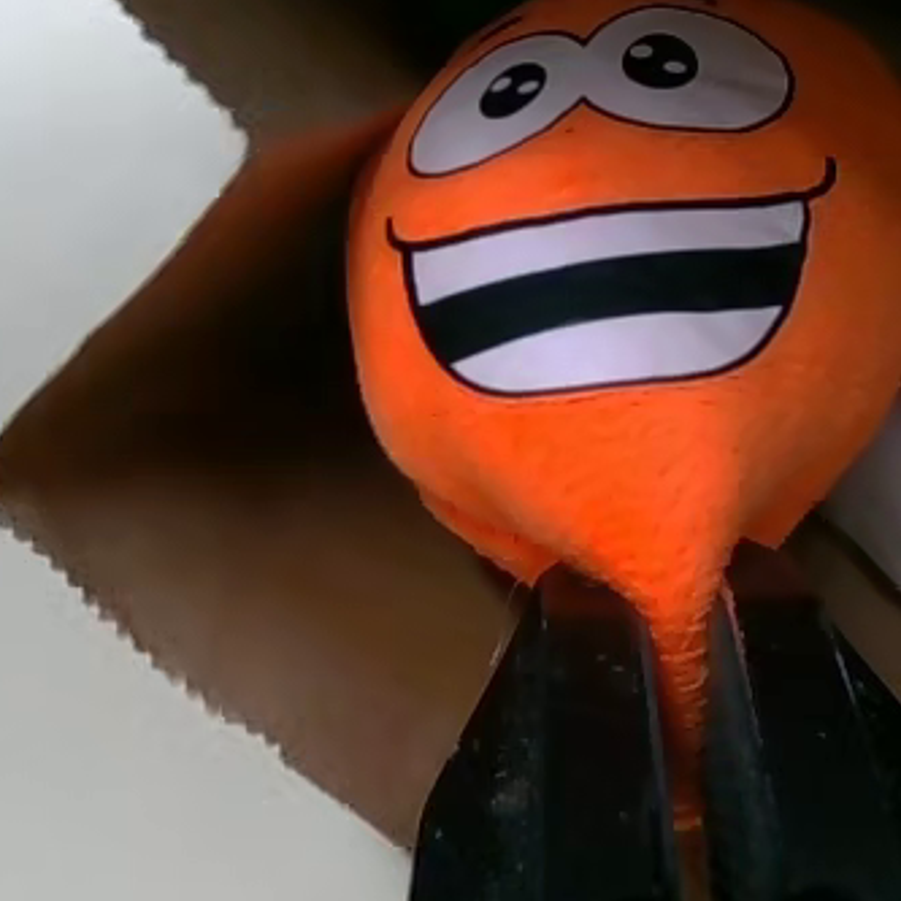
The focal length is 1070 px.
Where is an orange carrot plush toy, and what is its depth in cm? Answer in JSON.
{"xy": [639, 234], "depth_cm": 9.7}
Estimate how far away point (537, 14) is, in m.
0.122
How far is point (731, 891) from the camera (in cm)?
7.0
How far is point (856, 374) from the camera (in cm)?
10.2
